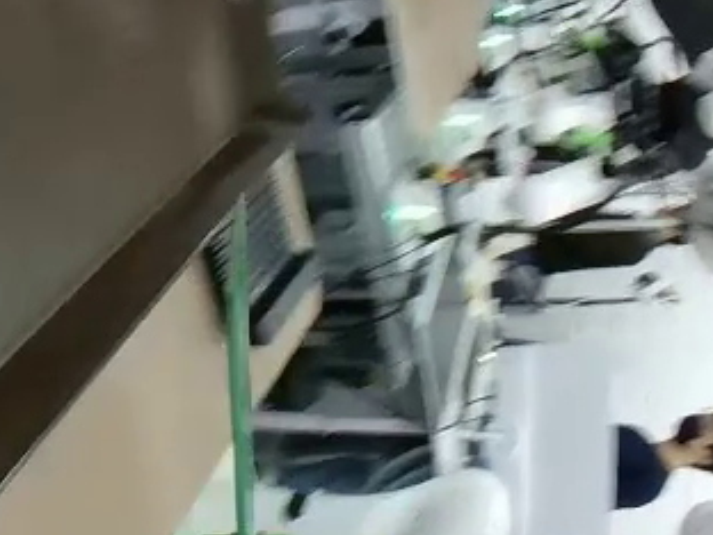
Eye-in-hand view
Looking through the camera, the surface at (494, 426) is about 239 cm away.
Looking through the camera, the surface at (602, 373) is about 243 cm away.
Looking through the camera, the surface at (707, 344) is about 446 cm away.
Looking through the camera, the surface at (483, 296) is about 273 cm away.
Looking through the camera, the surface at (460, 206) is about 195 cm away.
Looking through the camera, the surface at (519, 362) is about 251 cm away.
